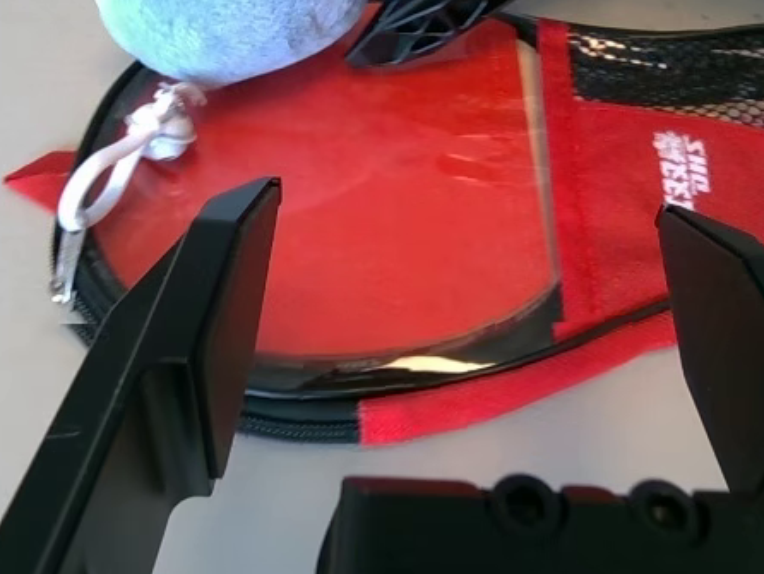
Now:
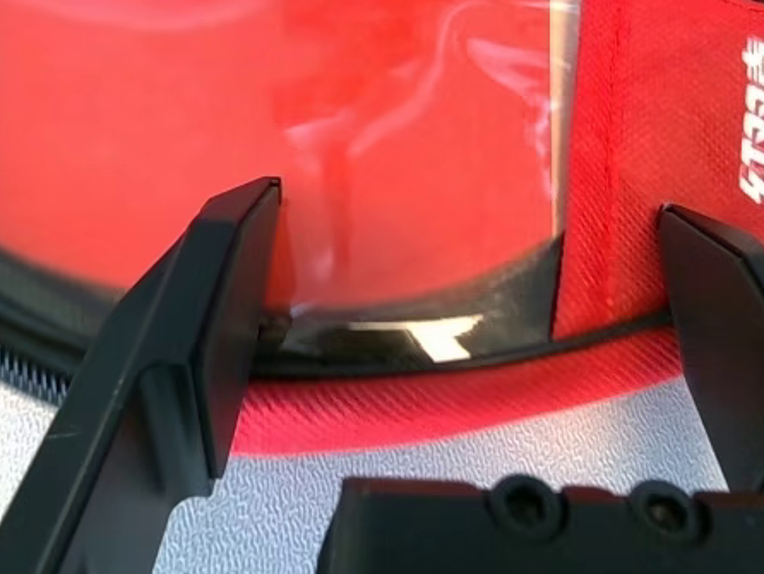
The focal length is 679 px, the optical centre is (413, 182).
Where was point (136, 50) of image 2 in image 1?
hidden
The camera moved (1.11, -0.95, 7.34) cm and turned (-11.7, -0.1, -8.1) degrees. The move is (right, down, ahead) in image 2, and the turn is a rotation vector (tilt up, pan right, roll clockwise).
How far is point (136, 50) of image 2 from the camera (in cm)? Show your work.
Match in image 1: hidden, so can't triangulate
Depth by eye ~ 13.8 cm
